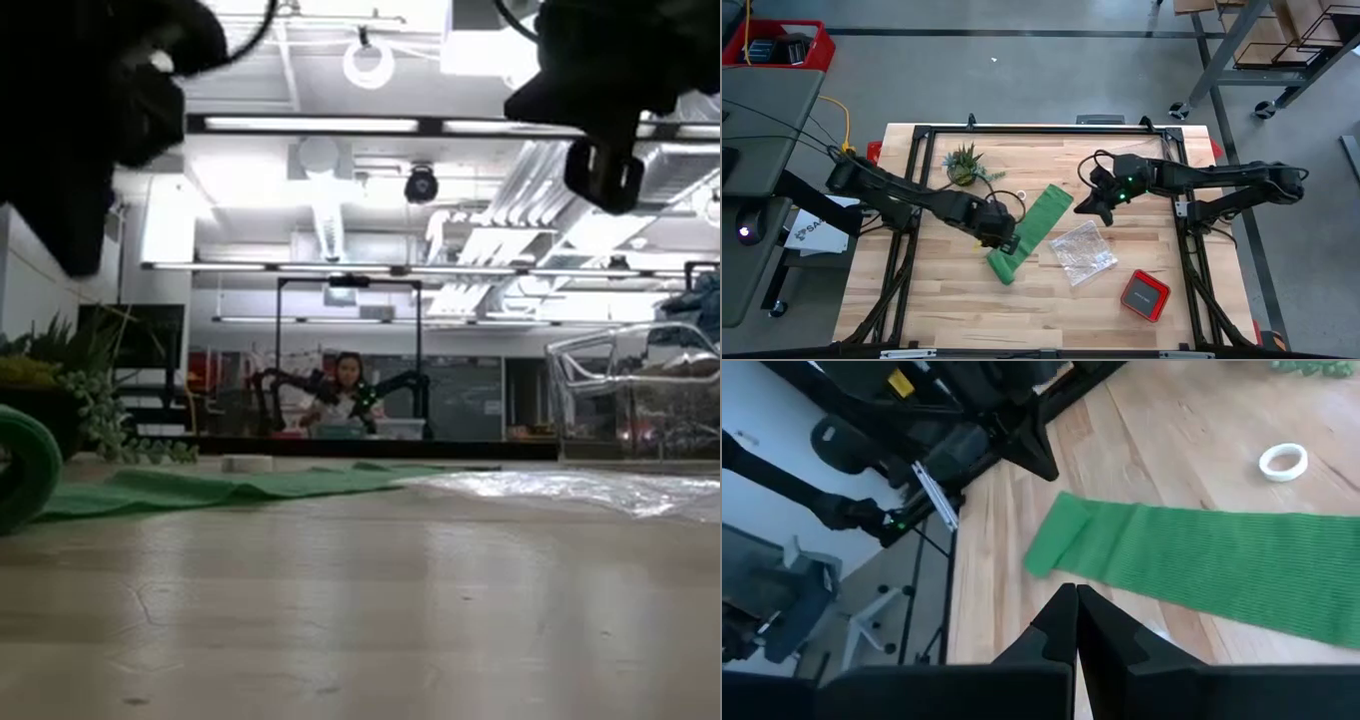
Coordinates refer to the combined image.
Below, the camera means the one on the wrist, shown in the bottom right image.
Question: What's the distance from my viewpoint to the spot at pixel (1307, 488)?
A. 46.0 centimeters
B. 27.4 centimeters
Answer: B

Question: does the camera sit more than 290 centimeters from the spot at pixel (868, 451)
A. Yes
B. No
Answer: B

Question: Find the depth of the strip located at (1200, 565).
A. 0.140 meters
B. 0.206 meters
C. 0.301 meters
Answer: C

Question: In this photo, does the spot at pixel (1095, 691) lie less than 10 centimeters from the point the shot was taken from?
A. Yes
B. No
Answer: A

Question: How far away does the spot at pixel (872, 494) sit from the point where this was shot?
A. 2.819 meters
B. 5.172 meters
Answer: A

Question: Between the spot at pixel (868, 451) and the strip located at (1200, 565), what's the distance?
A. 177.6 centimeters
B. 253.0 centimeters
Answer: A

